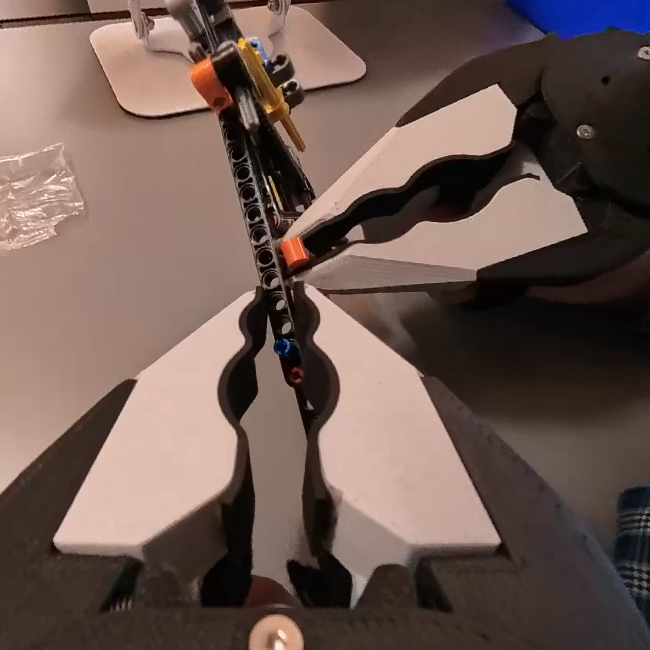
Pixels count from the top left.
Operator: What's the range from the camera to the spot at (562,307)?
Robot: 27.9 centimeters
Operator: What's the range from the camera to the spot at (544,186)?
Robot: 16.3 centimeters
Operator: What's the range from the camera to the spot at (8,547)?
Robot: 5.7 centimeters
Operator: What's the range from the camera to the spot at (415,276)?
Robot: 15.4 centimeters
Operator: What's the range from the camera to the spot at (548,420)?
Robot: 23.1 centimeters
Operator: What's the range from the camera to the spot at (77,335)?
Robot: 21.9 centimeters
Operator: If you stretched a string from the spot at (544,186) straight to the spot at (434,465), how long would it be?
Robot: 12.5 centimeters
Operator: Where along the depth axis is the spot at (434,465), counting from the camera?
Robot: 7.7 centimeters
